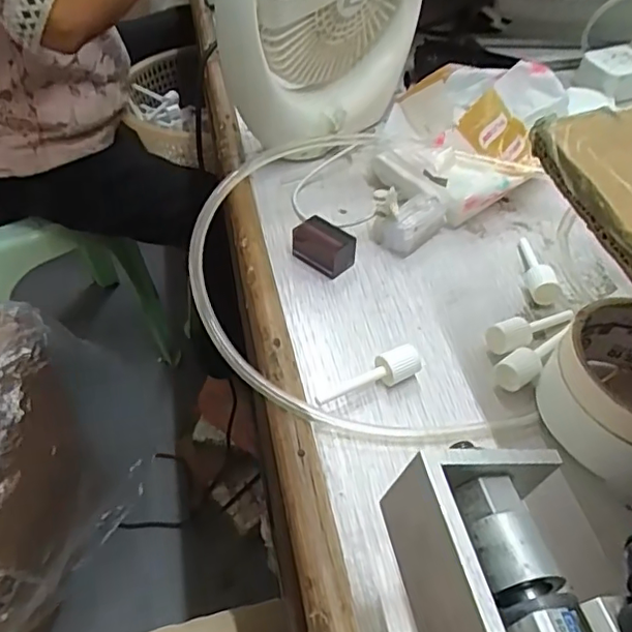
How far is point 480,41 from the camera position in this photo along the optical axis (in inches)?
25.26

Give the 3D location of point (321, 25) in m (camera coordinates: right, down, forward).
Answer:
(0.004, -0.213, 0.436)

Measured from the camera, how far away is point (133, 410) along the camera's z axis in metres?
0.98

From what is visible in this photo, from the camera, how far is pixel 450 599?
0.18 m

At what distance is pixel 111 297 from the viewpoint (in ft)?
4.80

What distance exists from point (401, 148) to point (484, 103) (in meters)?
0.07

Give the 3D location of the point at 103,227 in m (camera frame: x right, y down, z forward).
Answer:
(-0.314, -0.132, 0.878)

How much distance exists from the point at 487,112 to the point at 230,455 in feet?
2.44

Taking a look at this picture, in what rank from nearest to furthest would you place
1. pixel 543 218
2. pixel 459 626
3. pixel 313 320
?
pixel 459 626, pixel 313 320, pixel 543 218

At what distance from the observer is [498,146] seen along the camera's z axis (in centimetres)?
46.1

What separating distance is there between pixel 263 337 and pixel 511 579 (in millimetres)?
201

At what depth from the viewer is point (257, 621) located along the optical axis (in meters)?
0.48

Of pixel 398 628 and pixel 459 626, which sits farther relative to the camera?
pixel 398 628

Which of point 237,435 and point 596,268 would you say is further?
point 237,435

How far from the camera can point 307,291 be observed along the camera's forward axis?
39.6cm

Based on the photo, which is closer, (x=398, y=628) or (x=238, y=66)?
(x=398, y=628)

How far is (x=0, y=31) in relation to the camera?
662 millimetres

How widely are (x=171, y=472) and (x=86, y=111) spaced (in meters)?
0.65

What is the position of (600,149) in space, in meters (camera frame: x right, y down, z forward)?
(0.123, -0.072, 0.260)

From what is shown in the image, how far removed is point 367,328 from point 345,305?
0.03 meters

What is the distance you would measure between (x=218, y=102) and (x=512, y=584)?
478 millimetres

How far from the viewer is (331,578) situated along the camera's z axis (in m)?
0.26

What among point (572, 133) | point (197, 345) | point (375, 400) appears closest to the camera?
point (572, 133)
